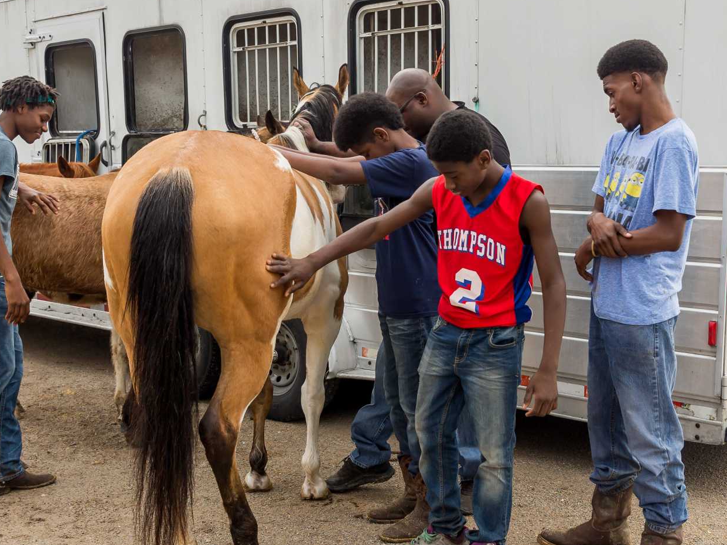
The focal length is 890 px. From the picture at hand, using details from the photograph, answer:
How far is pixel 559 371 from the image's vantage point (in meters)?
4.42

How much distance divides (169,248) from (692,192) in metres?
1.85

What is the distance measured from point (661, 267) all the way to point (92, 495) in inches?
116

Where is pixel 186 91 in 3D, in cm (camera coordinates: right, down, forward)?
(-119, -122, 600)

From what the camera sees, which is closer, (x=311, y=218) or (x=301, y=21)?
(x=311, y=218)

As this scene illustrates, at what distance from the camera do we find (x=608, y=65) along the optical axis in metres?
3.22

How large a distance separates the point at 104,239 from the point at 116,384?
272 centimetres

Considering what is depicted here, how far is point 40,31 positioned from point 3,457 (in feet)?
12.7

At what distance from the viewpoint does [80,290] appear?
524cm

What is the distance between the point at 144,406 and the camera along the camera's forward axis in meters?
3.17

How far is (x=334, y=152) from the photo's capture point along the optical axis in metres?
4.54

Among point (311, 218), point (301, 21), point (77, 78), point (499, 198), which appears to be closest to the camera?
point (499, 198)

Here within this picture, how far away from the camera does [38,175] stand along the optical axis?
5601mm

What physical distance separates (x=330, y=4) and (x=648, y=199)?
103 inches

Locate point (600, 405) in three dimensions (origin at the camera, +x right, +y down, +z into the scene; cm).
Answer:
(94, 53, 353)

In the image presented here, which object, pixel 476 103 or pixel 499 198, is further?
pixel 476 103

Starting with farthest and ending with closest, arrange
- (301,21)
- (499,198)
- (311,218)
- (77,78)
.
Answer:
(77,78) → (301,21) → (311,218) → (499,198)

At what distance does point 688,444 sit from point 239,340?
276cm

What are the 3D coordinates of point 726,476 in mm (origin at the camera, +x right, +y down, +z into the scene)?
(1824, 1028, 4489)

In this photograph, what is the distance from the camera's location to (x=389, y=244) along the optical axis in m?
3.67

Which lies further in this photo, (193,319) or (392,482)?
(392,482)

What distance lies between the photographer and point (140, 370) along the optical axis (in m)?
3.18

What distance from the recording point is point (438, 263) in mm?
3466
